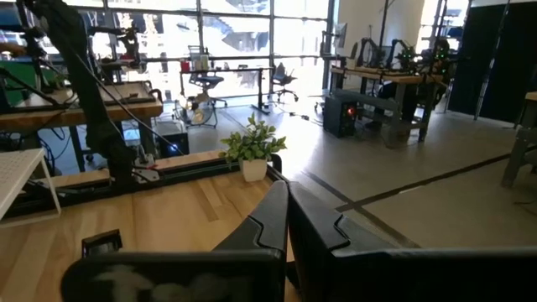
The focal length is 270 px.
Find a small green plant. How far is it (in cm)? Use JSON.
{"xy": [252, 146], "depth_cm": 68.7}
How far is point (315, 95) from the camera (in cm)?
543.3
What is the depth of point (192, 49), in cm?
441.6
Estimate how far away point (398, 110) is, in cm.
319.3
